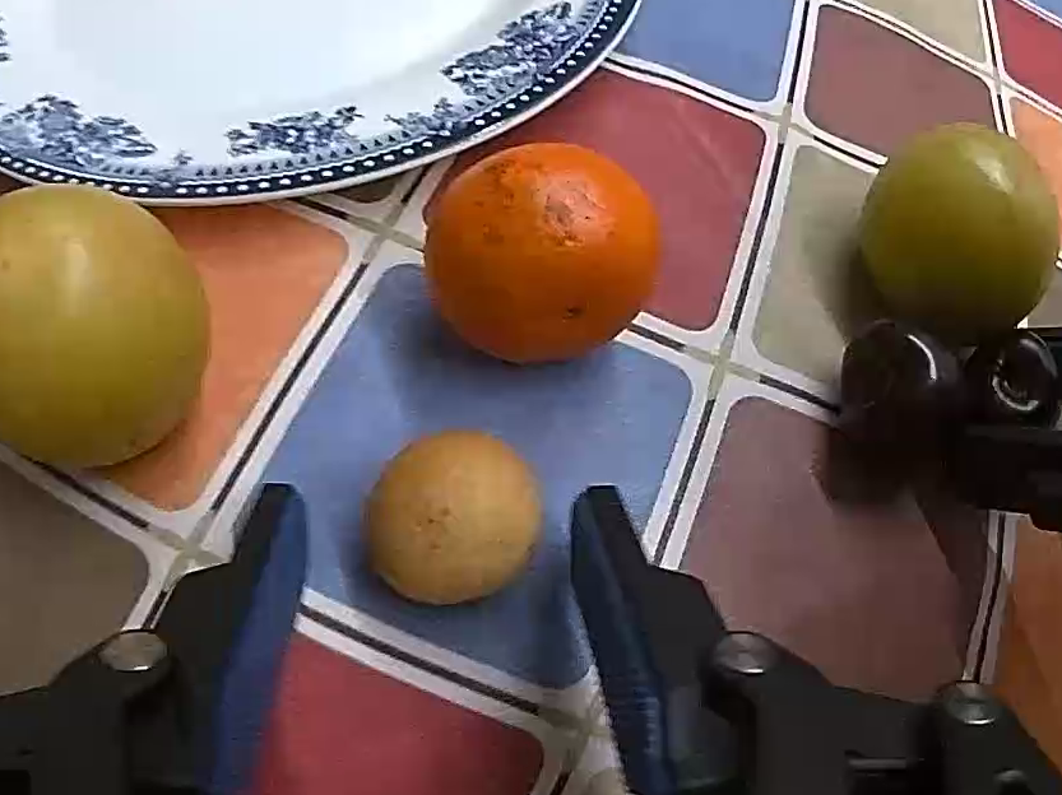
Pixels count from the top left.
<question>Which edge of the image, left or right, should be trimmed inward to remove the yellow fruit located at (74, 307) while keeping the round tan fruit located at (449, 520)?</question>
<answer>left</answer>
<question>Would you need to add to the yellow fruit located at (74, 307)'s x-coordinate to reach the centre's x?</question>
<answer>yes</answer>
